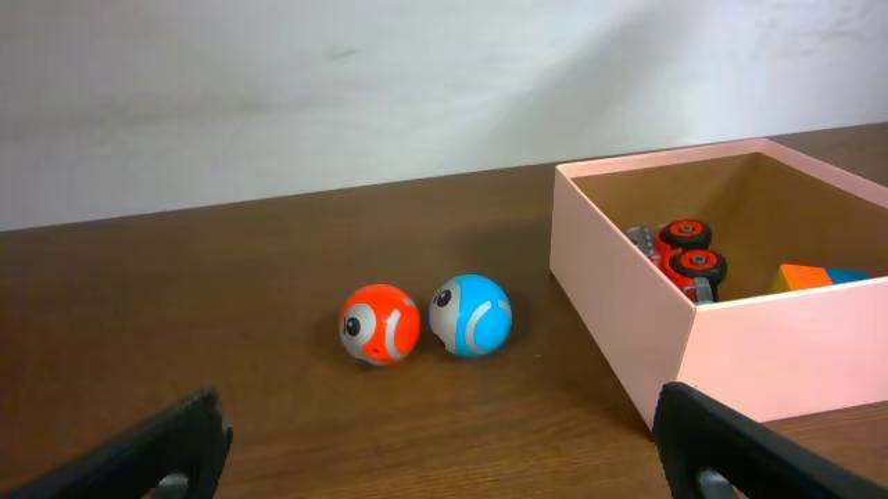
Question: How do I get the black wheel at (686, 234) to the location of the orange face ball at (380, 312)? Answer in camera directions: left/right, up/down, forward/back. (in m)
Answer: left by 0.221 meters, down by 0.053 meters, back by 0.026 meters

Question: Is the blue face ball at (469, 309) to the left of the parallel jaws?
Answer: no

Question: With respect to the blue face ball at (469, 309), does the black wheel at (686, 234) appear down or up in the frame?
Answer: up

